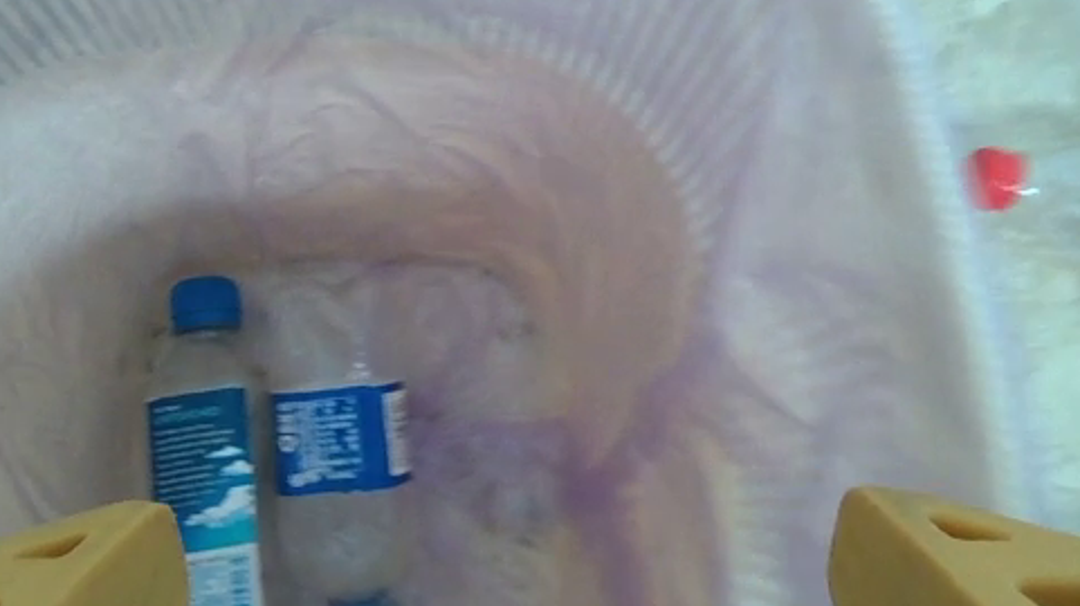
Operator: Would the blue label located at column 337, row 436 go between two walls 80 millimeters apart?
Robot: yes
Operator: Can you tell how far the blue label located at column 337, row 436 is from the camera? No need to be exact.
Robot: ~355 millimeters
